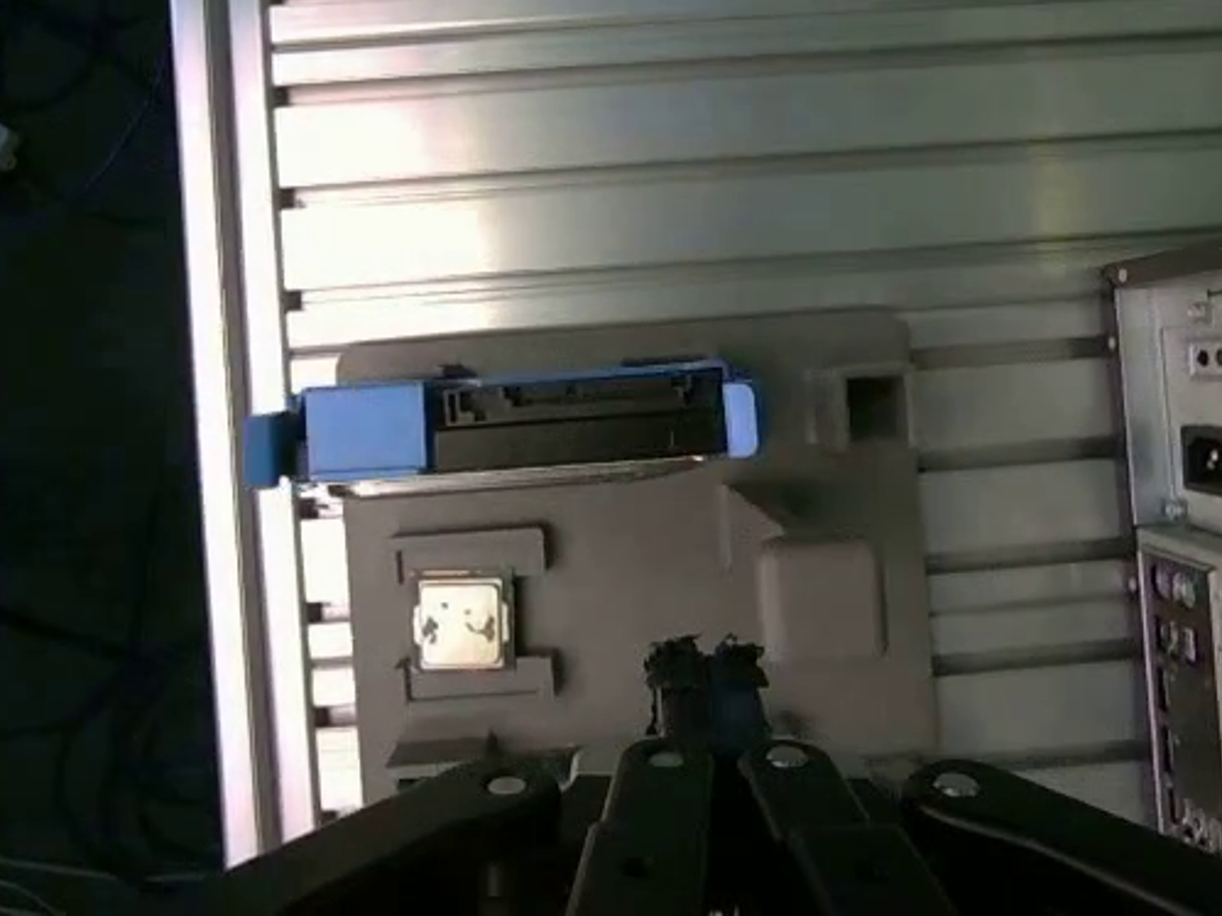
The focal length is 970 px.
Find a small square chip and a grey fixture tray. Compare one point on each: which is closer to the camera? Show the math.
Small square chip: pixel (459, 625), depth: about 34.9 cm
Grey fixture tray: pixel (833, 571), depth: about 22.9 cm
Depths: 22.9 < 34.9
Closer: grey fixture tray
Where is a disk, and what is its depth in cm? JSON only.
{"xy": [510, 420], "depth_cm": 21.8}
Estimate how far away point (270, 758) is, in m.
0.367
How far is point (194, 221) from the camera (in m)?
0.369
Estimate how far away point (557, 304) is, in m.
0.373
